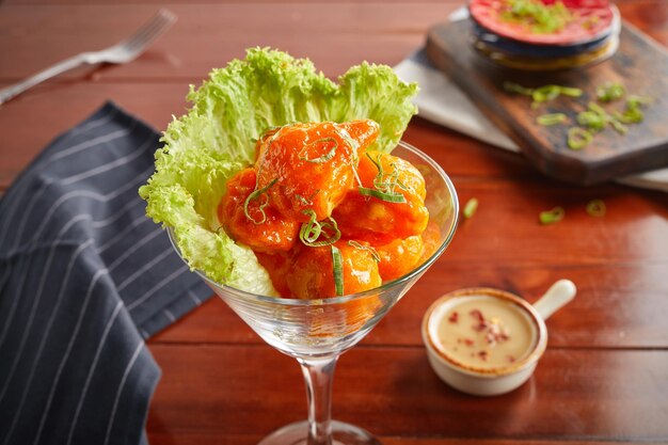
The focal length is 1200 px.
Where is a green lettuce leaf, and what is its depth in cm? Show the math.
Position in the image: (236, 138)
Endpoints: (161, 223), (366, 63)
Size in the image = sqrt((366 - 161)**2 + (223 - 63)**2) = 260 px
Actual size ~ 12.7 cm
Distance from the camera = focal length * actual size / size in the image = 1200 * 12.7 / 260 = 58.6 cm
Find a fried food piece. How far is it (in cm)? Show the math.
Position in the image: (312, 165)
Endpoints: (268, 193), (377, 124)
Size in the image = sqrt((377 - 268)**2 + (193 - 124)**2) = 129 px
Actual size ~ 5.7 cm
Distance from the camera = focal length * actual size / size in the image = 1200 * 5.7 / 129 = 53.0 cm
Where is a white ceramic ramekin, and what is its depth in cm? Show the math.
Position in the image: (502, 372)
Endpoints: (433, 368), (574, 295)
Size in the image = sqrt((574 - 433)**2 + (368 - 295)**2) = 159 px
Actual size ~ 8.9 cm
Distance from the camera = focal length * actual size / size in the image = 1200 * 8.9 / 159 = 67.2 cm
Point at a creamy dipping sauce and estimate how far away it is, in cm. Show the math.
Position in the image: (483, 332)
Endpoints: (431, 327), (536, 337)
Size in the image = sqrt((536 - 431)**2 + (337 - 327)**2) = 105 px
Actual size ~ 6.0 cm
Distance from the camera = focal length * actual size / size in the image = 1200 * 6.0 / 105 = 68.6 cm
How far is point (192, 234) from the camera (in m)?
0.525
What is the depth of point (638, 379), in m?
0.678
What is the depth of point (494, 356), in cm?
67.1
